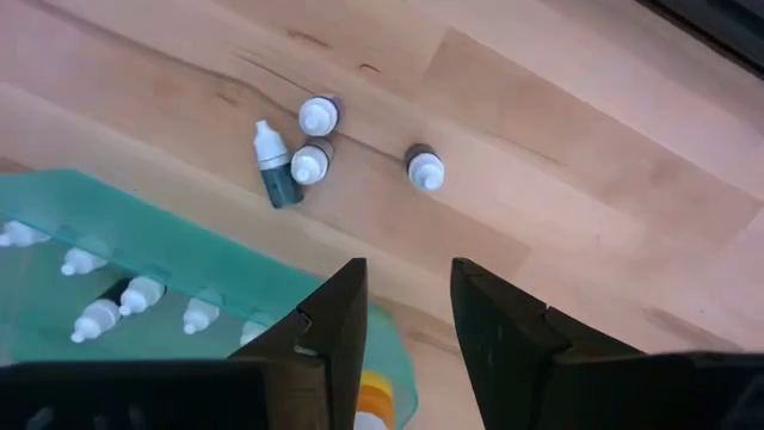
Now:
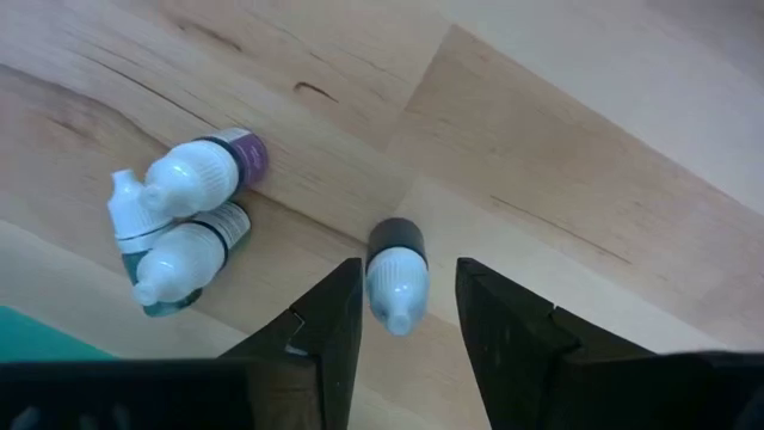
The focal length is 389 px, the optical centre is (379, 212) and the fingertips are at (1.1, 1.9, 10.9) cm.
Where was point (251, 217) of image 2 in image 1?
[333, 147]
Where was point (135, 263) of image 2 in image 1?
[269, 176]
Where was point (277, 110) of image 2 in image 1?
[348, 81]
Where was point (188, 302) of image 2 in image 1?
[302, 199]
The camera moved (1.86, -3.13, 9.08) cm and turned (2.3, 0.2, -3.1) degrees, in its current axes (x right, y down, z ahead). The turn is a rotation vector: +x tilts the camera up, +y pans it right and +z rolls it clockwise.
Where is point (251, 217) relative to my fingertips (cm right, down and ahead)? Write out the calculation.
In image 1: (333, 147)
Lens distortion: small
Without the rotation = (333, 147) rotated by (-2.3, -0.2, 3.1) degrees = (335, 161)
Shift in x = 335 - 251 = 84 px
Pixels from centre = 335 - 379 = -44 px
Depth = (focal length × move right - pixels from centre × move ahead) / shift = (389 × 1.86 - (-44) × 9.08) / 84 = (723.54 - (-399.52)) / 84 = 1123.06 / 84 = 13.4 cm
Right of the camera = (x - centre x) × depth / focal length = (251 - 379) × 13.4 / 389 = -4.4 cm
Down from the camera = (y - centre y) × depth / focal length = (217 - 212) × 13.4 / 389 = 0.2 cm
Offset = (right, down, depth) - fingertips = (-4.4, 0.2, 13.4) - (1.1, 1.9, 10.9) = (-5.5, -1.7, 2.5) cm
Would closing now pinch that exact spot? no
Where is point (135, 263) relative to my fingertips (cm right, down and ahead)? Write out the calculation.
In image 1: (269, 176)
Lens distortion: small
Without the rotation = (269, 176) rotated by (-2.3, -0.2, 3.1) degrees = (270, 186)
Shift in x = 270 - 135 = 135 px
Pixels from centre = 270 - 379 = -109 px
Depth = (focal length × move right - pixels from centre × move ahead) / shift = (389 × 1.86 - (-109) × 9.08) / 135 = (723.54 - (-989.72)) / 135 = 1713.26 / 135 = 12.7 cm
Right of the camera = (x - centre x) × depth / focal length = (135 - 379) × 12.7 / 389 = -8.0 cm
Down from the camera = (y - centre y) × depth / focal length = (263 - 212) × 12.7 / 389 = 1.7 cm
Offset = (right, down, depth) - fingertips = (-8.0, 1.7, 12.7) - (1.1, 1.9, 10.9) = (-9.1, -0.2, 1.8) cm
Would closing now pinch that exact spot? no
